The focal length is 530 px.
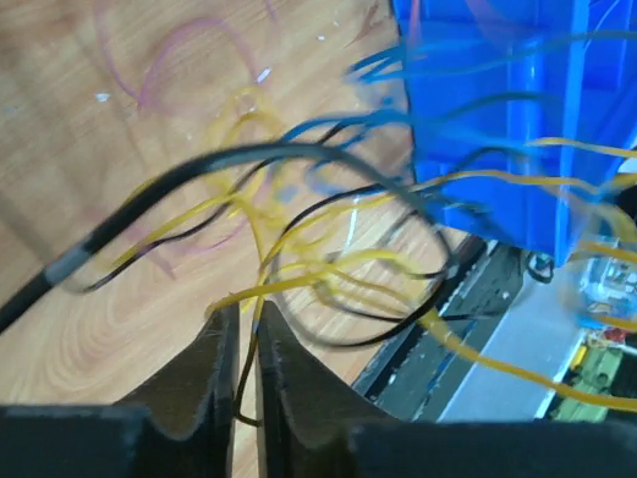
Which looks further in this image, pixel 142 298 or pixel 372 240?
pixel 372 240

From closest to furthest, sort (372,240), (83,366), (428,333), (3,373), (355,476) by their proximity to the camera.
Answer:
(355,476)
(3,373)
(83,366)
(372,240)
(428,333)

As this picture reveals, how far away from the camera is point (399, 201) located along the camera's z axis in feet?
1.064

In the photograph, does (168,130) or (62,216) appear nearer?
(62,216)

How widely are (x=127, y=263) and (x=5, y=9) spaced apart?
0.280ft

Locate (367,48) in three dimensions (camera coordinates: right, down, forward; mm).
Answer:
(22, -90, 254)

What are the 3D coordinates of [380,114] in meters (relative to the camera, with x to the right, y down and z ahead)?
(0.031, -0.064, 0.279)

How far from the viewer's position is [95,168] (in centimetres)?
15.6

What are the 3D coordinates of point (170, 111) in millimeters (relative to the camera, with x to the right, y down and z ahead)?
(-50, -43, 173)

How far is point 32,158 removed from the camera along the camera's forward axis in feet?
0.457

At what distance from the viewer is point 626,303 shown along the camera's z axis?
34.92 inches

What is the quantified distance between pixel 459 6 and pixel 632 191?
1.203ft

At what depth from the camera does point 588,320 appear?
3.198ft

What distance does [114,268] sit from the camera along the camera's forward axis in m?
0.172

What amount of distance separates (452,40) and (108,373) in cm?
20.7

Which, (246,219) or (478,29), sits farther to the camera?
(478,29)

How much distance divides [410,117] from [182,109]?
0.159 meters

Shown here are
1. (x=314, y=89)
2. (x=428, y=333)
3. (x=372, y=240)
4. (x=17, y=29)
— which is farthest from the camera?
(x=428, y=333)

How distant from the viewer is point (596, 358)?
167.72 inches

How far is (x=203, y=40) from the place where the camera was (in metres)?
0.176

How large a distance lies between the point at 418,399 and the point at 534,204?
0.214m

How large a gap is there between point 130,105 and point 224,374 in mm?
105

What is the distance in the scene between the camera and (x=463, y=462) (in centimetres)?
3.4
